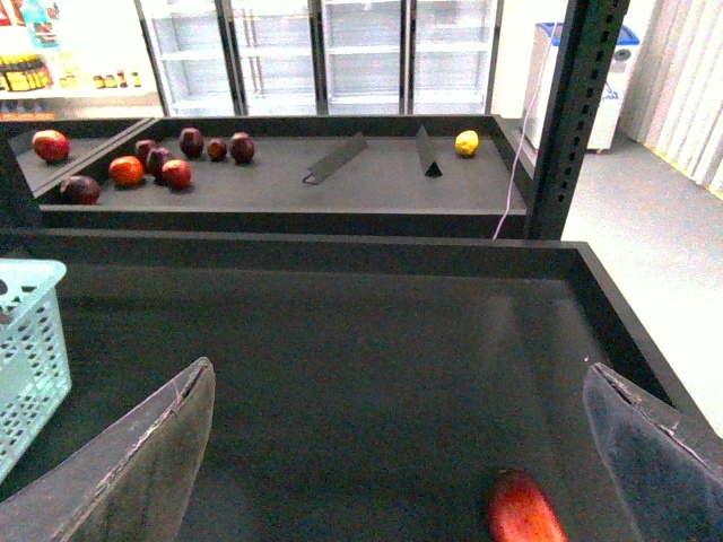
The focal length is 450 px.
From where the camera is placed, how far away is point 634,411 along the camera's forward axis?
8.3 cm

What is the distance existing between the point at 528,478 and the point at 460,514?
0.08m

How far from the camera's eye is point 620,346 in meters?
0.62

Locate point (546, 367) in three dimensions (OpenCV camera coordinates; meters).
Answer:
(0.260, 0.129, 0.633)

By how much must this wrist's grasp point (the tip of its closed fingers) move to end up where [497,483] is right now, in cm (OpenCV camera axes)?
(13.4, 19.4, 36.6)

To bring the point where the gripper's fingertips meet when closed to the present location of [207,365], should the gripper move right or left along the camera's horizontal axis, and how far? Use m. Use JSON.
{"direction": "left", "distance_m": 0.042}

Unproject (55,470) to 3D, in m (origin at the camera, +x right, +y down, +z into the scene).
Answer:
(-0.044, 0.028, 0.065)

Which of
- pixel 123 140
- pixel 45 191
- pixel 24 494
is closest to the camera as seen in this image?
pixel 24 494

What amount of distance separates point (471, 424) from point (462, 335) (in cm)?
16.7

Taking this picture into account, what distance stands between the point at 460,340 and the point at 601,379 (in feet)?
1.97

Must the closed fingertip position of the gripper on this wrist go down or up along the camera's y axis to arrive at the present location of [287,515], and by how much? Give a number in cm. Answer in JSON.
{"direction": "down", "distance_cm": 22.6}

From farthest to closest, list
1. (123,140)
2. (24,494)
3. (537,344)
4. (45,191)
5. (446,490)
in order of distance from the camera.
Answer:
(123,140)
(45,191)
(537,344)
(446,490)
(24,494)

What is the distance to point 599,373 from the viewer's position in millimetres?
96

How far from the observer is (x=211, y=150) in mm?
1331

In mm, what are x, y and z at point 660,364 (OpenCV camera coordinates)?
(372, 110, 555)

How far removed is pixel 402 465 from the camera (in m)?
0.50

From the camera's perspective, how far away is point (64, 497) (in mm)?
61

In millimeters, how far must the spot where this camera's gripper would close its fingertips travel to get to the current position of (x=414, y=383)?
527

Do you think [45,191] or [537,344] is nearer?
[537,344]

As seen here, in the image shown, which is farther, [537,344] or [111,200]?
[111,200]

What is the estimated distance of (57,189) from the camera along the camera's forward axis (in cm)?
105.4

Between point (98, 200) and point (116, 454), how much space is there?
123.1 cm

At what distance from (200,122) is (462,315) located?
1185mm

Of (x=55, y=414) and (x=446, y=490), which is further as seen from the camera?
(x=55, y=414)

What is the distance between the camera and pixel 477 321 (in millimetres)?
715

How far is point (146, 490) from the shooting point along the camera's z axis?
7.3 cm

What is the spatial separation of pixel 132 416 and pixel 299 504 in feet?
1.48
